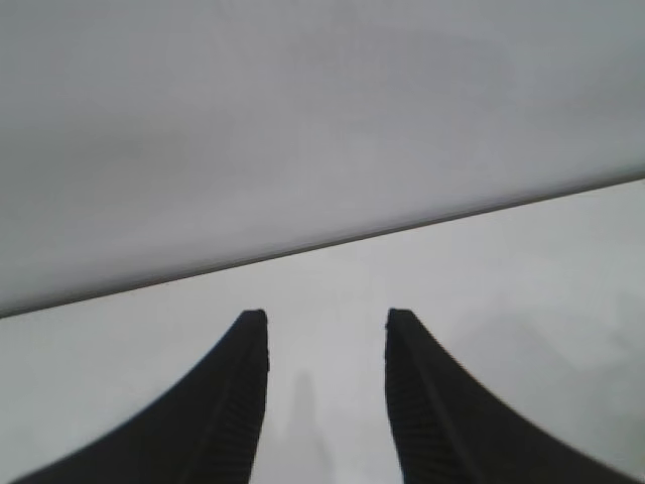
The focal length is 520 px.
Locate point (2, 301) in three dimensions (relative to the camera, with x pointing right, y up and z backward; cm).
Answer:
(-18.3, -4.1, -29.4)

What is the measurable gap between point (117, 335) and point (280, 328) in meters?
0.088

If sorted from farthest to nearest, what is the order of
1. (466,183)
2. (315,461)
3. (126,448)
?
(466,183) > (315,461) > (126,448)

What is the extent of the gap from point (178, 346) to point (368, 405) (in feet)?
0.349

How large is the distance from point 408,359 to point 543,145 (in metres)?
0.264

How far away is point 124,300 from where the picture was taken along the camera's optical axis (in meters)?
0.293

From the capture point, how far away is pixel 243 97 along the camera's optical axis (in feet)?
0.716

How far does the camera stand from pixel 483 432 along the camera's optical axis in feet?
0.238

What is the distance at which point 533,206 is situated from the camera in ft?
1.126

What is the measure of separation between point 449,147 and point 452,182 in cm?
3.7

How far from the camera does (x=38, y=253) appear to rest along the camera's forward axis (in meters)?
0.269

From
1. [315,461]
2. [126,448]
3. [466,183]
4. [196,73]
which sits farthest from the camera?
[466,183]

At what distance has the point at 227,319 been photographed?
11.52 inches

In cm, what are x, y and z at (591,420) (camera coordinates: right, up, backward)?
(13.7, -10.0, -27.4)

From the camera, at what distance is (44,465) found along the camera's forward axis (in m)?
0.252

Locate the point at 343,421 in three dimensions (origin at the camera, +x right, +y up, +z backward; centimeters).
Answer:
(0.7, -9.9, -26.9)

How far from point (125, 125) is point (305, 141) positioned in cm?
8.3

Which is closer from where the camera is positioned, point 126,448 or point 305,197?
point 126,448

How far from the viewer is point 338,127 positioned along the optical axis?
0.828 ft

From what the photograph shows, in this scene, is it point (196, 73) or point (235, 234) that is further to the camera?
point (235, 234)

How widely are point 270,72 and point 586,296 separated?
22.8cm

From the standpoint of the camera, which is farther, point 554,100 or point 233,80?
point 554,100

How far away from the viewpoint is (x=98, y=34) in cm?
17.6
